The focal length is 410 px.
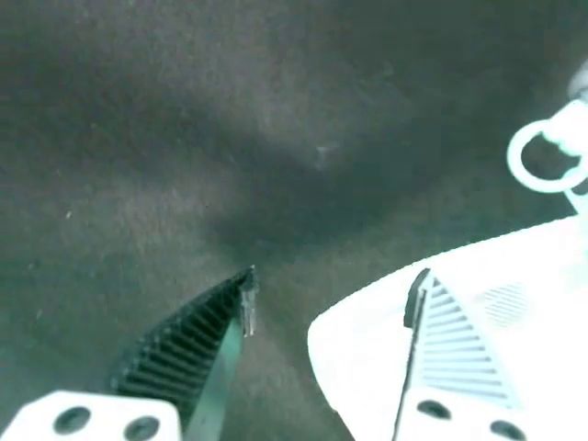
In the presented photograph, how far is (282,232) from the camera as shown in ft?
0.585

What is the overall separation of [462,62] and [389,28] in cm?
3.0

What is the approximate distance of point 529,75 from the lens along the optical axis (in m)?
0.151

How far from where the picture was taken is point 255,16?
146 millimetres

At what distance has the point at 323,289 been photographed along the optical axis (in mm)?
190

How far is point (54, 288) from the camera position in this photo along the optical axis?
19.2cm

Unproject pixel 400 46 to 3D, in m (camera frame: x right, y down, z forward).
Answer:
(0.038, -0.063, 0.148)

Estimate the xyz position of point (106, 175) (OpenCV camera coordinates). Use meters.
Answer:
(-0.076, -0.020, 0.170)

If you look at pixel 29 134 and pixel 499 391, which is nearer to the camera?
pixel 499 391

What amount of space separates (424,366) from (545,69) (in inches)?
4.80

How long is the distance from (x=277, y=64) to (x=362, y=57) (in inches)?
1.22

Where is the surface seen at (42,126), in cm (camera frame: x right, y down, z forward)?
(-9.8, -3.8, 16.2)

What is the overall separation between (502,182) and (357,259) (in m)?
0.066

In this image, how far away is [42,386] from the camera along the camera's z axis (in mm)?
215

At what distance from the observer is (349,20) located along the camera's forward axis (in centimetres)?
14.5

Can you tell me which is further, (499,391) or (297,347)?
(297,347)

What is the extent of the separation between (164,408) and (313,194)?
11.1cm

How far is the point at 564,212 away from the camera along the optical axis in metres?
0.171

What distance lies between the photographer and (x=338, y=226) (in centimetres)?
17.7

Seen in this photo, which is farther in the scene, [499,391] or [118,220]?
[118,220]

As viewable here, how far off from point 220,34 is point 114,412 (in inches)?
4.95
